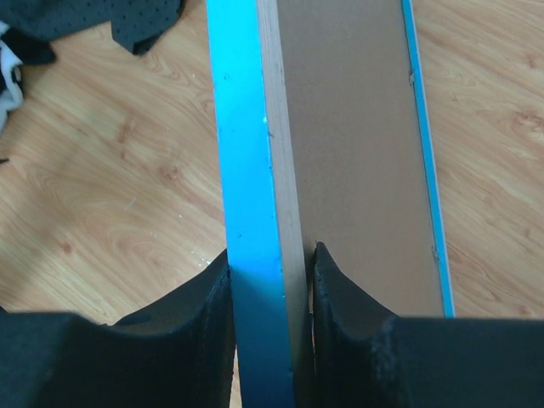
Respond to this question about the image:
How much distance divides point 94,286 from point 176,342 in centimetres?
47.4

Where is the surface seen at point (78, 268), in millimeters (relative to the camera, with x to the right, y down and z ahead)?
(-249, 83, 485)

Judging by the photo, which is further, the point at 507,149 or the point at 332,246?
the point at 507,149

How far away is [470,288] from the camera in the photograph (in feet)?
1.27

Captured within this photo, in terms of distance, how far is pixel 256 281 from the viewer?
0.363ft

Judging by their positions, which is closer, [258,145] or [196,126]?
[258,145]

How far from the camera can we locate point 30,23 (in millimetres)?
524

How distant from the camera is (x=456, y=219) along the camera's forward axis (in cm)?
39.7

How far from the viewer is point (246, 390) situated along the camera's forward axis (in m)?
0.11

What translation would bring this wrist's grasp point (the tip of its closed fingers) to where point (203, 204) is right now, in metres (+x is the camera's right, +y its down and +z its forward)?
(-0.086, -0.018, 0.311)

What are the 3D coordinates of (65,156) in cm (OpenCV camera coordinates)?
(-27.9, -6.4, 50.7)

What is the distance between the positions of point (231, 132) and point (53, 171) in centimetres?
48.2

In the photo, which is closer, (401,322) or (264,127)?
(401,322)

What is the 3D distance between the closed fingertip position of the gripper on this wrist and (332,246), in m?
0.02

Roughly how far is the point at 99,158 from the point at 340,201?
0.43m

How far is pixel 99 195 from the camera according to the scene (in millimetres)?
490

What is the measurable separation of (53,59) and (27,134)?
0.365 ft

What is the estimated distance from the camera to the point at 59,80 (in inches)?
20.52

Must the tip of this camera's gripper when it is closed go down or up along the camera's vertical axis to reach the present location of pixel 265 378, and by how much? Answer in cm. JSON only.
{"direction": "down", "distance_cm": 3.3}

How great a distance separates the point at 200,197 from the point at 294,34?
340mm

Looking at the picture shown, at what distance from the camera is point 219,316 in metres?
0.09

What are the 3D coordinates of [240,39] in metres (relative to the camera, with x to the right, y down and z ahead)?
(-0.010, -0.053, 0.117)

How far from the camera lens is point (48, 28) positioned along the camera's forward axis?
520mm

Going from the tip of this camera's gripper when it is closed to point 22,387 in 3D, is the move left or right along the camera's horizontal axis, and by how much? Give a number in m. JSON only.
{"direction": "left", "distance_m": 0.024}

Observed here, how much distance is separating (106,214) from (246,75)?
1.398 feet

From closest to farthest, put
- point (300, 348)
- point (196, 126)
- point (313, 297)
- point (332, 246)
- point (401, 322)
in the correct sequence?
point (401, 322) → point (313, 297) → point (300, 348) → point (332, 246) → point (196, 126)

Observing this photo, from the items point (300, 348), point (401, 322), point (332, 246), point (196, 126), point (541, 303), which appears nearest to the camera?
point (401, 322)
